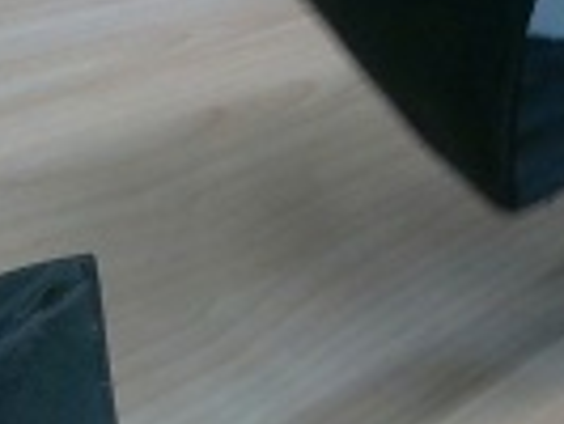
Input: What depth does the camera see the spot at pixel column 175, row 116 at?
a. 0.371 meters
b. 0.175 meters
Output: a
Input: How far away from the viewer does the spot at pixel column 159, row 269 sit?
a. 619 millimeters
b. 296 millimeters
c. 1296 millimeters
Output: b
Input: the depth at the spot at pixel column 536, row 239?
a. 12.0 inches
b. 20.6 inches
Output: a
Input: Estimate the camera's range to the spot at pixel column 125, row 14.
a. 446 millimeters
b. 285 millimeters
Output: a
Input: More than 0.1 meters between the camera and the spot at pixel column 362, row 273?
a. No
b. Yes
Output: b
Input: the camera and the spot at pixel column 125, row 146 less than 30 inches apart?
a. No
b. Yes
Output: b
